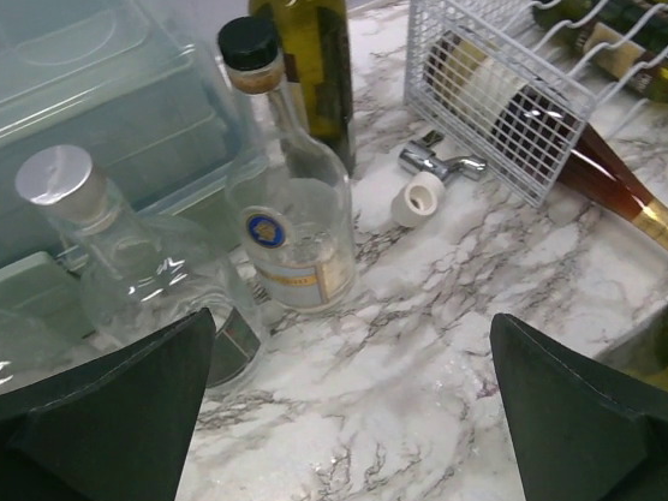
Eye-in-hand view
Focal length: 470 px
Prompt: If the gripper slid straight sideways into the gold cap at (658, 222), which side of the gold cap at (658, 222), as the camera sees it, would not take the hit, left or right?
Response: Right

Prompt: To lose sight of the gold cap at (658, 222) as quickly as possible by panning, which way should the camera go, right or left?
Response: Left

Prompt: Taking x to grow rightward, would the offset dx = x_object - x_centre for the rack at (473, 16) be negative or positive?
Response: Positive

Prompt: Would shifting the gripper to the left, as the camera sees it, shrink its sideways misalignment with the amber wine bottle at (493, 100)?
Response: No

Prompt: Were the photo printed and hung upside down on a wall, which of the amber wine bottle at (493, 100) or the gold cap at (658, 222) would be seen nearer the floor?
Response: The amber wine bottle

